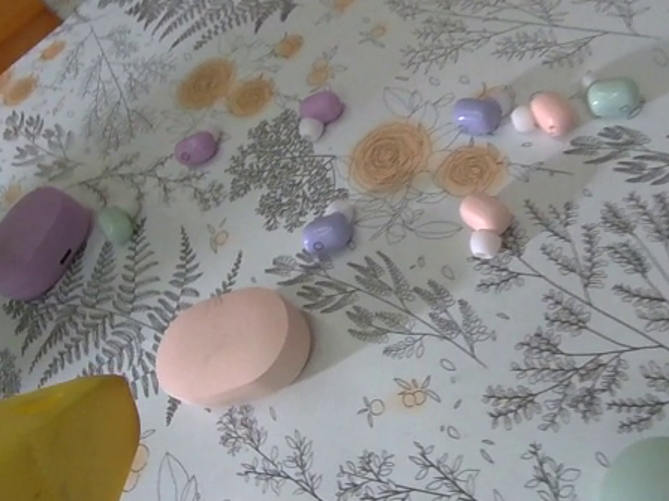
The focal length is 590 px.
### Fingertips: closer than 8 cm to the pink case at x=237, y=344?
Options: Yes | No
No

### to point at the green case at x=668, y=495 how must the gripper move in left right and up down
Options: right by 6 cm, down by 7 cm | left by 6 cm, up by 7 cm | right by 6 cm, up by 7 cm | left by 6 cm, down by 7 cm
right by 6 cm, down by 7 cm

### If the hand keeps moving straight where it points, how far until the fingertips are level with the green case at x=668, y=495?
Options: 6 cm | 11 cm | 3 cm
3 cm

